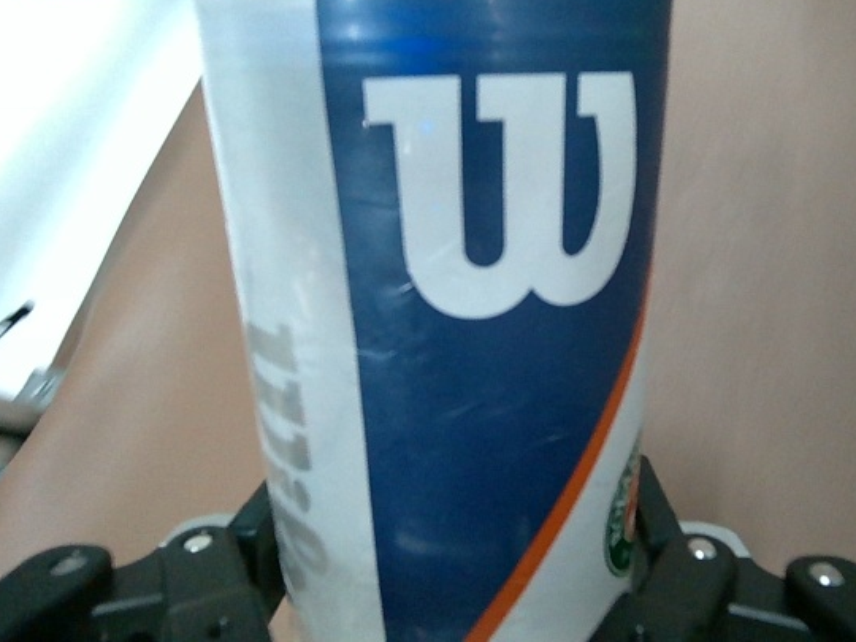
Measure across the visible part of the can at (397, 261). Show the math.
Physical size ≈ 6.2 cm
Edges: (233, 261), (649, 261)
Size in the image = 649 - 233 = 416 px
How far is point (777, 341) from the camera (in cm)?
28.3
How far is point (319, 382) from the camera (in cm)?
8.7
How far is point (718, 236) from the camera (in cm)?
31.5
